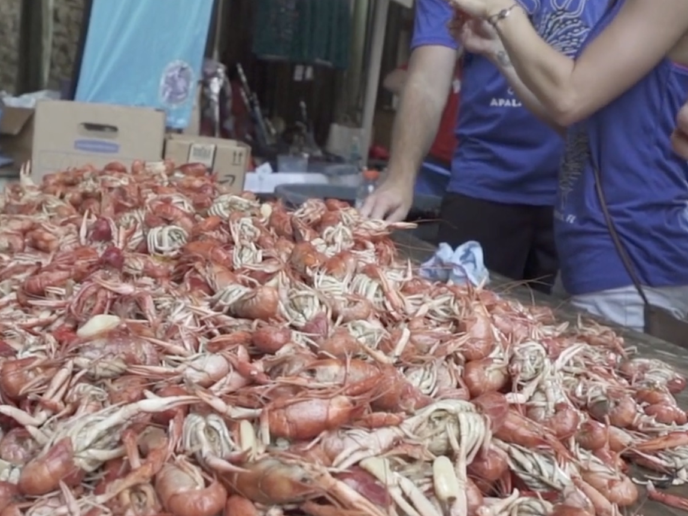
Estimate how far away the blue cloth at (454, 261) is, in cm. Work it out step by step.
Endpoints: (420, 267), (489, 277)
True size ≈ 21.1 cm
Size in the image = √((489 - 420)² + (277 - 267)²) = 70 px
Focal length ≈ 770 px
Distance = focal length · true size / size in the image = 770 · 21.1 / 70 = 232.1 cm
